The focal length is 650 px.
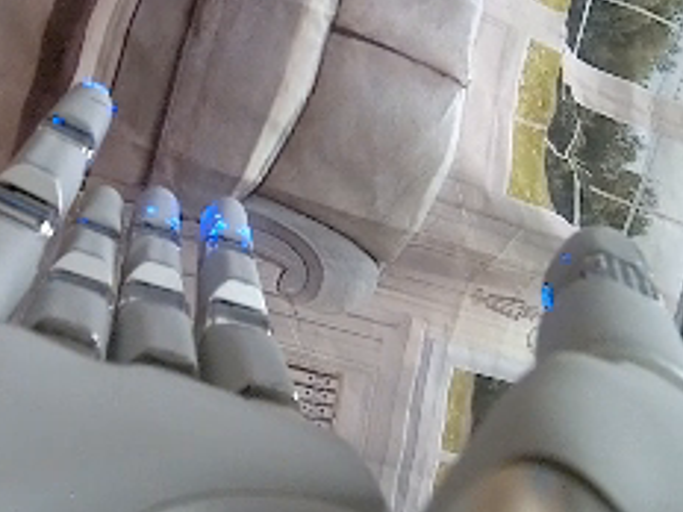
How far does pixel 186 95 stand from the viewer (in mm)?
540

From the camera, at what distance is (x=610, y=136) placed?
2.630 feet

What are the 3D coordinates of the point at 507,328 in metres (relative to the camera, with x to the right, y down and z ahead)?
(0.172, 0.070, 0.756)

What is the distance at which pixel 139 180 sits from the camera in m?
0.538

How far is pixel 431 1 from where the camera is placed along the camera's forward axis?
62.3 centimetres

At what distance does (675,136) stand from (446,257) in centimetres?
32.5

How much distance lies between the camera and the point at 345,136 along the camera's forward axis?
59.1 cm

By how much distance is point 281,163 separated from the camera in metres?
0.580

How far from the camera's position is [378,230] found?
25.25 inches

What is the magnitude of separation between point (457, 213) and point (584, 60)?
0.271 meters

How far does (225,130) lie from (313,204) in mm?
106

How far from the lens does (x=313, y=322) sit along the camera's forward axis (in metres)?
0.673

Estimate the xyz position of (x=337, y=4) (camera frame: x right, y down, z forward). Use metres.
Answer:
(-0.007, -0.206, 0.574)

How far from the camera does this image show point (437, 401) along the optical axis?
28.54 inches

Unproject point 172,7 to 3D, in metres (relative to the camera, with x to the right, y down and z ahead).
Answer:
(-0.147, -0.199, 0.538)
